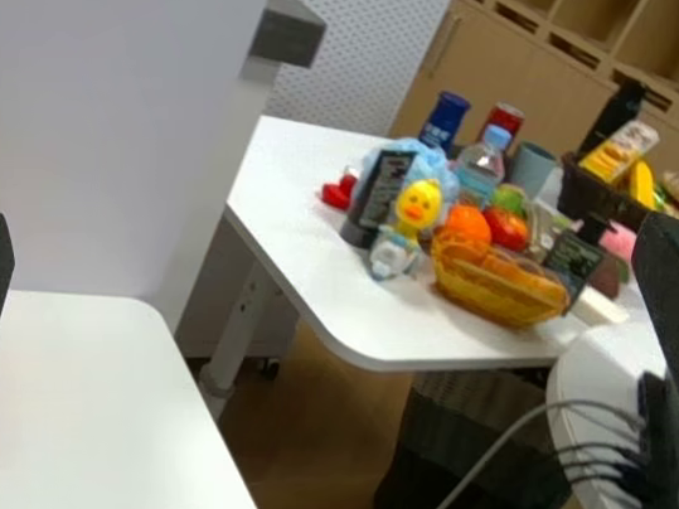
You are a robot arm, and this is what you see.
**Question:** The side table at x=306, y=208 from point x=277, y=211, distance?
**Answer:** 0.059 metres

**Question:** Distance of point x=122, y=261 from the lens?
**Answer:** 0.705 metres

**Question:** Of the two, point x=309, y=402 and the side table at x=306, y=208, which is closest to the camera?
**Answer:** the side table at x=306, y=208

